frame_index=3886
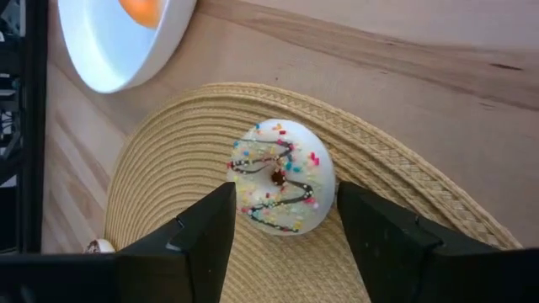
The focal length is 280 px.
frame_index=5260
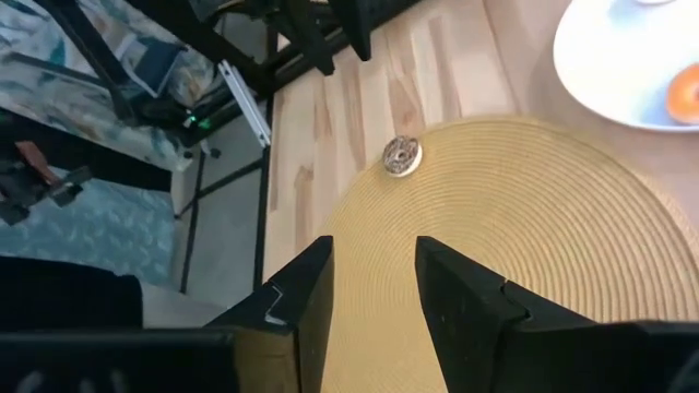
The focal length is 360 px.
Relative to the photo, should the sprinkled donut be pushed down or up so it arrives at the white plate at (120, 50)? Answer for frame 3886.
up
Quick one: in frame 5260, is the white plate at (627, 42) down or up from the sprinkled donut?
up
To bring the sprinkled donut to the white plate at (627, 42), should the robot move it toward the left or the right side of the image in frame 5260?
right
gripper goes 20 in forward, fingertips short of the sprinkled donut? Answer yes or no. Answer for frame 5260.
no
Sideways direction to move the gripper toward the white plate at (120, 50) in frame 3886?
left
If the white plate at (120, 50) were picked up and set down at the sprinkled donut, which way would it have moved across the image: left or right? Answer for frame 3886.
right
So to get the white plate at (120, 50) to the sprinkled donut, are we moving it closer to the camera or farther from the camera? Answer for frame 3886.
closer
